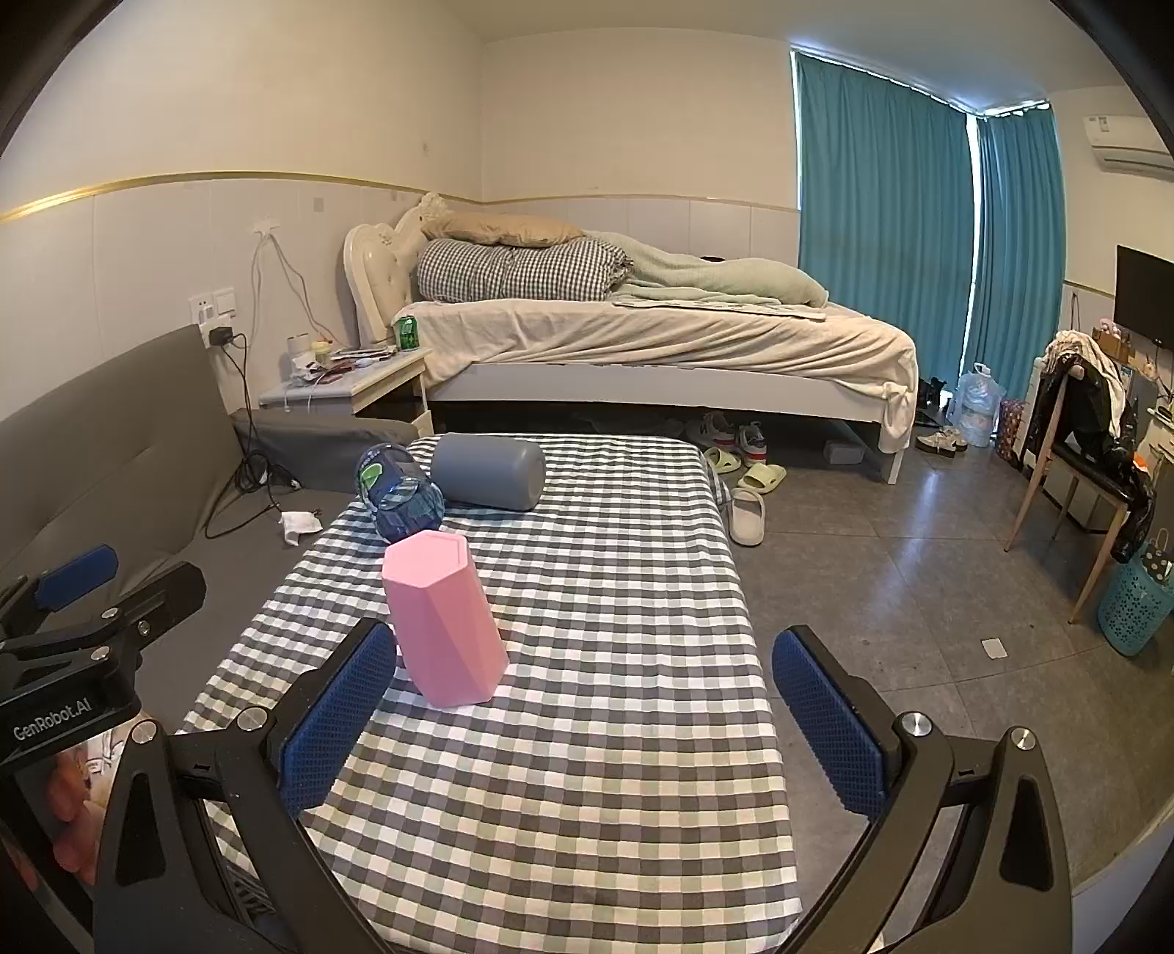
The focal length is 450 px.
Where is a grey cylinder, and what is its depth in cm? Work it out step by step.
Location: (475, 468)
Endpoints: (432, 462), (543, 478)
Apparent size = √((543 - 432)² + (478 - 462)²) = 112 px
Actual size ≈ 11.3 cm
Depth = focal length · actual size / apparent size = 450 · 11.3 / 112 = 45.4 cm
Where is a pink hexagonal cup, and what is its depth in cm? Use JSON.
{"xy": [446, 630], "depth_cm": 22.5}
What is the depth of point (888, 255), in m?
2.312
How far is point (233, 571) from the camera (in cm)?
64.1
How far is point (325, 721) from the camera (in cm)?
6.9
